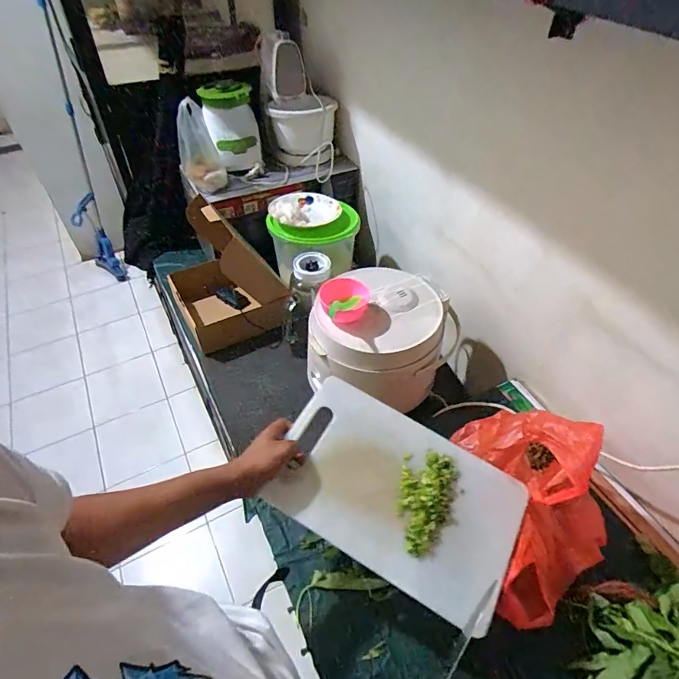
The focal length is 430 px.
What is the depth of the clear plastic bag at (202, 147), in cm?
113.2
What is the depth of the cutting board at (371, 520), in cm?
65.0
